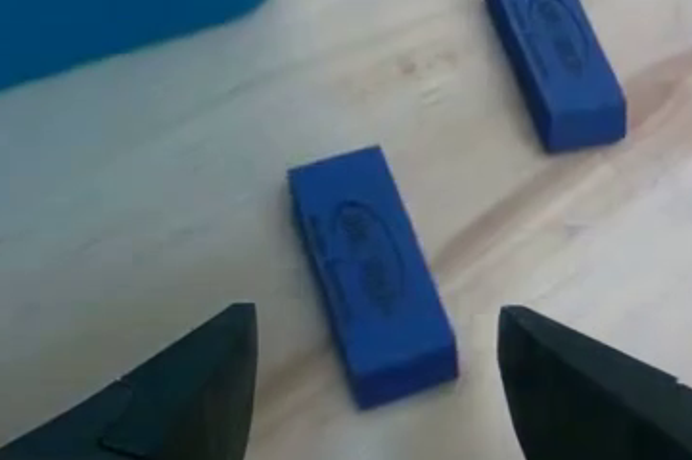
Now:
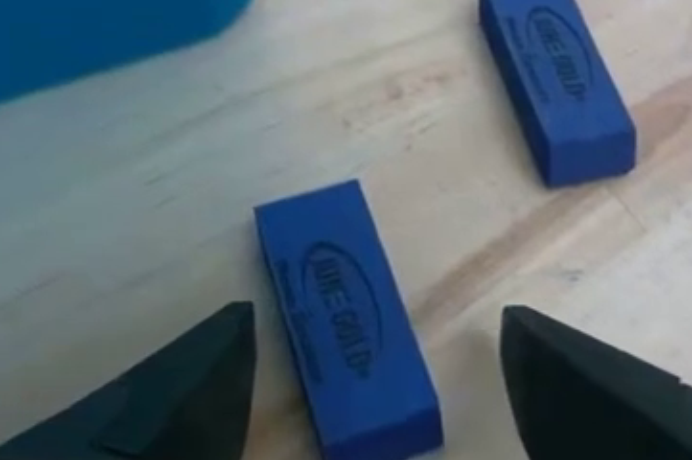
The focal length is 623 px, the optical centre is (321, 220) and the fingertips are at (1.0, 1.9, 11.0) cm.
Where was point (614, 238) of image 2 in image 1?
[608, 198]
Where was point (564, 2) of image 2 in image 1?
out of view
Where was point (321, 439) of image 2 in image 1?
[351, 370]
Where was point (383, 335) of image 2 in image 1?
[405, 280]
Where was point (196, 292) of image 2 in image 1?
[232, 250]
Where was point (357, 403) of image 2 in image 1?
[383, 338]
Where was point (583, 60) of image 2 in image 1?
[580, 39]
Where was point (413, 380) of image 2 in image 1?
[431, 319]
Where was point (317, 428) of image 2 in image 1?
[347, 360]
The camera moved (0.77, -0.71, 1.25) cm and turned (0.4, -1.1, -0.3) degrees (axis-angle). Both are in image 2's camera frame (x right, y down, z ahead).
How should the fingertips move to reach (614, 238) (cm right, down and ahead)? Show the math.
In image 1: (608, 198)
Lens distortion: small
Corrected for the turn = (608, 198) rotated by (-0.4, 1.1, 0.3) degrees = (623, 204)
Shift in y = 204 − 238 = -34 px
Pixels from centre = 204 − 220 = -16 px
Depth = (focal length × move down − pixels from centre × move ahead) ÷ shift = (623 × (-0.71) − (-16) × 1.25) ÷ (-34) = (-442.33 − (-20)) ÷ (-34) = -422.33 ÷ (-34) = 12.4 cm
Right of the camera = (x − centre x) × depth ÷ focal length = (614 − 321) × 12.4 ÷ 623 = 5.8 cm
Down from the camera = (y − centre y) × depth ÷ focal length = (238 − 220) × 12.4 ÷ 623 = 0.4 cm
Offset = (right, down, depth) − fingertips = (5.8, 0.4, 12.4) − (1.0, 1.9, 11.0) = (4.8, -1.5, 1.4) cm
Is that point where the fingertips would close? no
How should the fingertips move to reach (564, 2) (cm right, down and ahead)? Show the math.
In image 1: out of view, so can't triangulate
Depth ≈ 13.5 cm
Right of the camera = (x − centre x) × depth ÷ focal length = (564 − 321) × 13.5 ÷ 623 = 5.3 cm
Down from the camera = (y − centre y) × depth ÷ focal length = (2 − 220) × 13.5 ÷ 623 = -4.7 cm
Offset = (right, down, depth) − fingertips = (5.3, -4.7, 13.5) − (1.0, 1.9, 11.0) = (4.3, -6.6, 2.5) cm
Is that point where the fingertips would close? no
